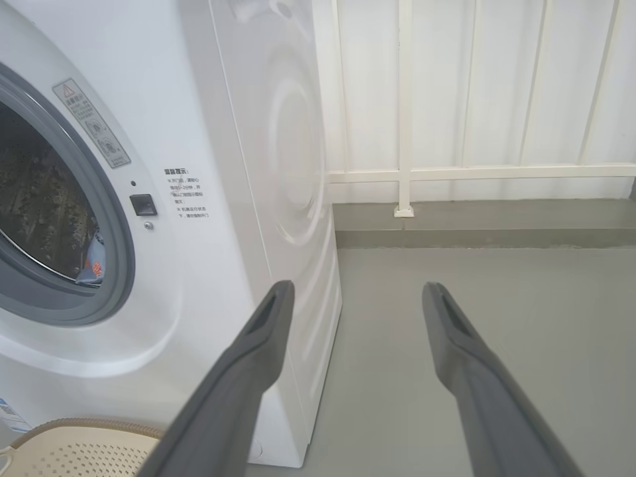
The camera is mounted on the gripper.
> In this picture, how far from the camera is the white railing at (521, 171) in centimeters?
~108.2 cm
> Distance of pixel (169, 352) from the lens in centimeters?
~41.2 cm
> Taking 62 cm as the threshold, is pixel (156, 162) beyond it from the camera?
No
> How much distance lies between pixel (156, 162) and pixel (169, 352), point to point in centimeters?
~24.0 cm
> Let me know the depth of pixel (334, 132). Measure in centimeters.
~121.3 cm
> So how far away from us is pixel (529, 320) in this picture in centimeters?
~74.0 cm
